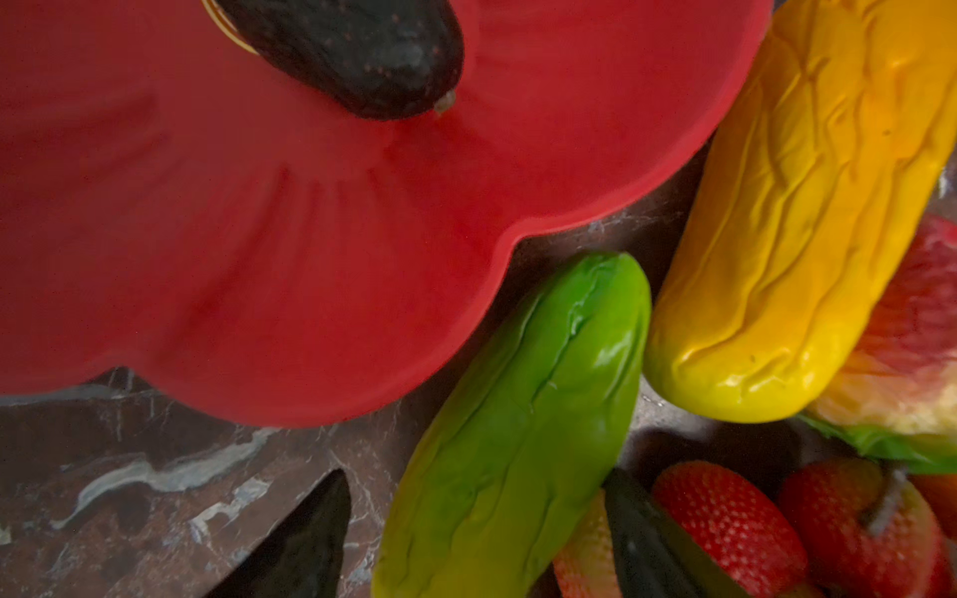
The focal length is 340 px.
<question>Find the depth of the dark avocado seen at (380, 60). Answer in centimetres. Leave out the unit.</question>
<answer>7.8</answer>
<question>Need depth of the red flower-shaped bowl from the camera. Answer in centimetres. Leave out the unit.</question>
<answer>10.2</answer>
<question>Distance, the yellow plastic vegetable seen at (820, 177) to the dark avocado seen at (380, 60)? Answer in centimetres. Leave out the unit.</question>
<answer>10.8</answer>
